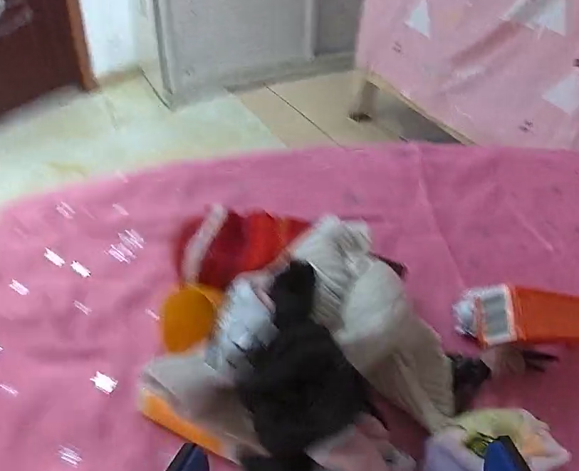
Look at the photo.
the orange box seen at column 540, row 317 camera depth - 166 millimeters.
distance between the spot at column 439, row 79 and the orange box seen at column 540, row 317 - 1399 millimeters.
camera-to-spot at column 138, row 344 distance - 220 millimeters.
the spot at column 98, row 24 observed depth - 2078 millimeters.
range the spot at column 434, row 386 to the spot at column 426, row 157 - 214 millimeters.
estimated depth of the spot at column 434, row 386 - 178 millimeters.
